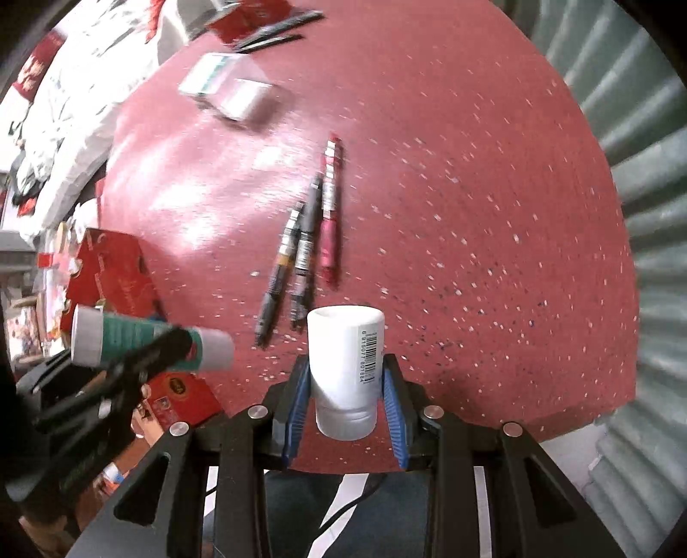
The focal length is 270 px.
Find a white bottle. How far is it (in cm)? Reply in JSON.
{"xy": [344, 336], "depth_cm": 11.2}
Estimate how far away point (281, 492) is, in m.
0.334
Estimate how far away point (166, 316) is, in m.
0.311
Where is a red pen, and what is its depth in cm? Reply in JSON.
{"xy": [335, 150], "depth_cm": 24.5}
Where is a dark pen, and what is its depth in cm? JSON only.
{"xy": [287, 249], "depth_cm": 25.5}
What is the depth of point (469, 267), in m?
0.224
